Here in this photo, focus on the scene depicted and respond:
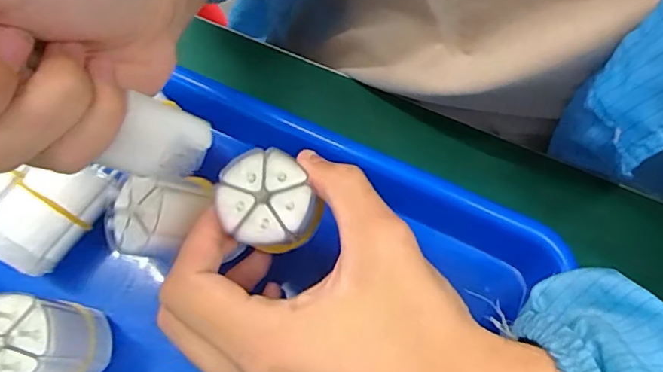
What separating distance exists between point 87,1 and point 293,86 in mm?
176

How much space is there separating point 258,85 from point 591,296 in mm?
229

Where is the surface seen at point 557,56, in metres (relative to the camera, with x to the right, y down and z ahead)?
(0.097, -0.055, 0.209)

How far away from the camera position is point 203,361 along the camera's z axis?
0.663 ft

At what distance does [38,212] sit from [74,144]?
10.9 cm

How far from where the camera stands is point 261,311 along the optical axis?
7.51 inches

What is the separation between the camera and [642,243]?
27.5 centimetres

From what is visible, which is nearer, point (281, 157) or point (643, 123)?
point (643, 123)

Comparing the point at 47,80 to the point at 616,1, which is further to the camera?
the point at 616,1

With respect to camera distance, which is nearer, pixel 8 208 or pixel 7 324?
pixel 7 324

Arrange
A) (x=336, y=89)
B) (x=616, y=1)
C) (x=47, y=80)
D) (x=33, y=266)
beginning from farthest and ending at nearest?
(x=336, y=89) > (x=33, y=266) > (x=616, y=1) > (x=47, y=80)

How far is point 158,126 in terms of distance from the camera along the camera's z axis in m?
0.194

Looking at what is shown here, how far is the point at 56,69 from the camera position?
0.529ft

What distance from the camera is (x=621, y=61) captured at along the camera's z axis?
6.94 inches

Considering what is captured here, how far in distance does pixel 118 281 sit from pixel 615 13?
0.953 feet

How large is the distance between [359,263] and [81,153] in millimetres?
103

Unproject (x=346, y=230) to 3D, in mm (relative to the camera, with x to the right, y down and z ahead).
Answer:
(6, 17, 202)

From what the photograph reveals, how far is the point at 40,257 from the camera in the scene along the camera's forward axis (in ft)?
0.852

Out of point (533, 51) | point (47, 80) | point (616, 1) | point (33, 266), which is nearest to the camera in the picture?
point (47, 80)

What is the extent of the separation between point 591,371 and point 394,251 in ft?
0.263

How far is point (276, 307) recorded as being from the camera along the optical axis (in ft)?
0.628

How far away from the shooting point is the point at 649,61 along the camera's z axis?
0.522 ft

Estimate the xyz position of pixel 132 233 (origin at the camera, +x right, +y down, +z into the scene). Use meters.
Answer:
(-0.086, 0.020, 0.232)
